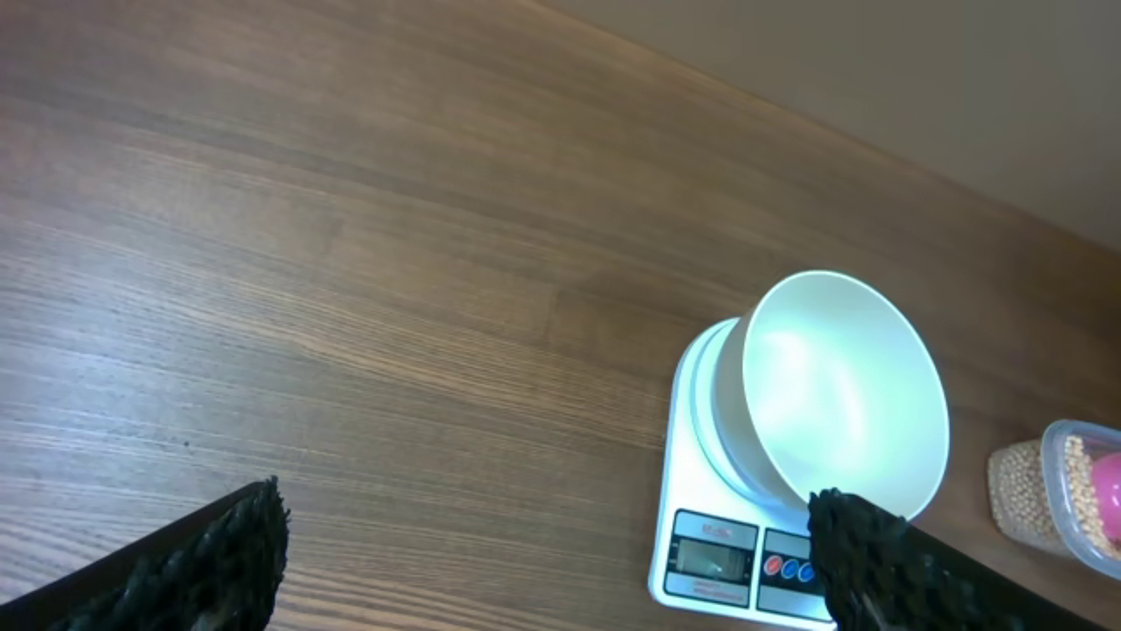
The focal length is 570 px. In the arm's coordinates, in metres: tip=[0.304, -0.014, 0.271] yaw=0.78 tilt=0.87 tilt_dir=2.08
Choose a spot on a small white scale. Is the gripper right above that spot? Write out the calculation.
Small white scale: pixel (729, 567)
Where the gripper would land: (418, 530)
Offset right in the image ≈ 0.209 m
Offset up in the image ≈ -0.020 m
Image right, in the arm's axes = (cos(yaw), sin(yaw)) = (cos(0.78), sin(0.78)) = (0.711, 0.703)
Image up, in the arm's axes = (-sin(yaw), cos(yaw)) = (-0.703, 0.711)
Move = offset right · image right + offset up · image up = 0.209 · (0.711, 0.703) + (-0.020) · (-0.703, 0.711) = (0.163, 0.133) m
New position = tip + move = (0.304, -0.014) + (0.163, 0.133) = (0.467, 0.119) m
Length of the move = √(0.163² + 0.133²) = 0.210 m
Lined up (within 0.02 m)? 0.210 ≥ 0.02, so no
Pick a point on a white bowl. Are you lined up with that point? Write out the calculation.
White bowl: pixel (827, 395)
Where the gripper would land: (418, 530)
Offset right in the image ≈ 0.291 m
Offset up in the image ≈ 0.101 m
Image right, in the arm's axes = (cos(yaw), sin(yaw)) = (cos(0.78), sin(0.78)) = (0.711, 0.703)
Image up, in the arm's axes = (-sin(yaw), cos(yaw)) = (-0.703, 0.711)
Move = offset right · image right + offset up · image up = 0.291 · (0.711, 0.703) + 0.101 · (-0.703, 0.711) = (0.136, 0.276) m
New position = tip + move = (0.304, -0.014) + (0.136, 0.276) = (0.440, 0.262) m
Length of the move = √(0.136² + 0.276²) = 0.308 m
Lined up (within 0.02 m)? 0.308 ≥ 0.02, so no
